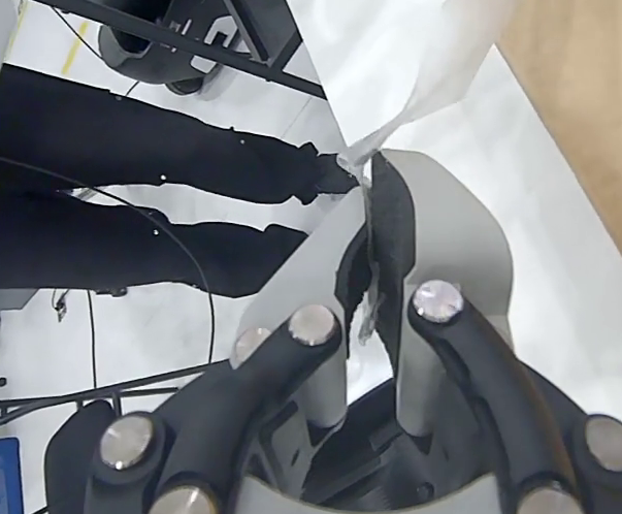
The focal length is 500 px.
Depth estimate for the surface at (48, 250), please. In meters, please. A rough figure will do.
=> 0.79
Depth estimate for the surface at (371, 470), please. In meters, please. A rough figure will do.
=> 0.75
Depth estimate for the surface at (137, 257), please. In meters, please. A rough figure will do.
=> 0.87
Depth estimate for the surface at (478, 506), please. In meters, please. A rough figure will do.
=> 0.07
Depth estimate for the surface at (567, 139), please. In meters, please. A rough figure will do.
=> 0.15
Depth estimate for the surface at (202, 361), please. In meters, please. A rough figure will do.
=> 1.58
